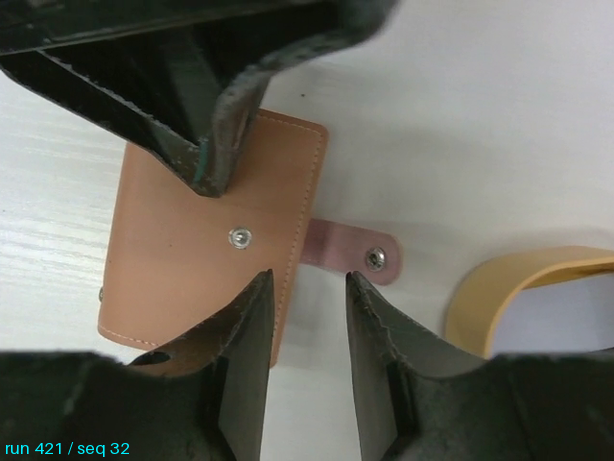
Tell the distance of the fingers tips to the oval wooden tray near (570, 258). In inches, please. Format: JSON {"result_in": 4.1}
